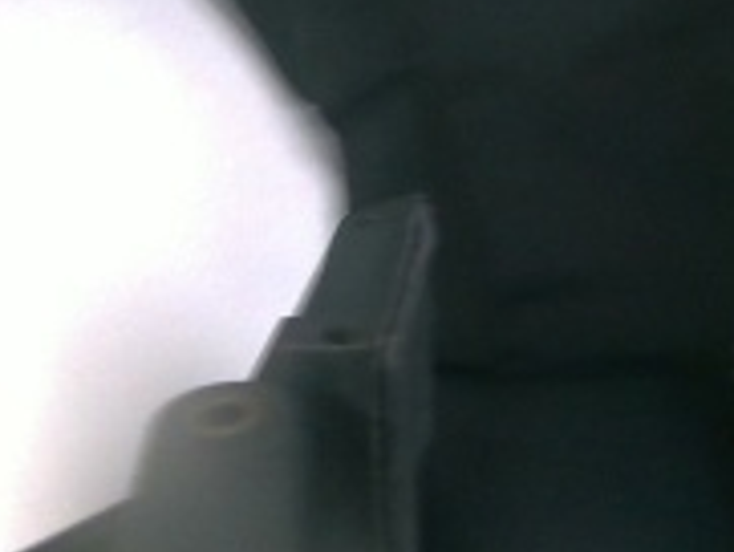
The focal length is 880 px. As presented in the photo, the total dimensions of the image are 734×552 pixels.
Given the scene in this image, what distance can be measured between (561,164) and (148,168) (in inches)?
3.72

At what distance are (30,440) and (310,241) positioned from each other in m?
0.061

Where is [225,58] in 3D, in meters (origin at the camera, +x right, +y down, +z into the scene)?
(-0.034, -0.053, 0.219)

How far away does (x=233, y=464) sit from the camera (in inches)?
2.70

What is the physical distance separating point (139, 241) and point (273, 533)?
0.450 feet

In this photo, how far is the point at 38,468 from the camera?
0.165 m

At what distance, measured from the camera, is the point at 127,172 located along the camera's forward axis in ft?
0.665

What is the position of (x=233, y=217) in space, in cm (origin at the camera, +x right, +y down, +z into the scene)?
(-2.7, -1.3, 19.0)

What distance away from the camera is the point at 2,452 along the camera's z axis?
16.8 centimetres

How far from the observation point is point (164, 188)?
7.79 inches

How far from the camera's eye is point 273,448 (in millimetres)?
70

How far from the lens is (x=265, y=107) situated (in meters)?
0.208

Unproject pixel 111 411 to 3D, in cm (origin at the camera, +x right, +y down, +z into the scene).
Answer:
(-4.5, 2.4, 16.9)

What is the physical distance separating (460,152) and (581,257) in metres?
0.032

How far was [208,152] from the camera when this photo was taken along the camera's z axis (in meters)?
0.202

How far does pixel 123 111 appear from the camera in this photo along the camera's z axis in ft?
0.702
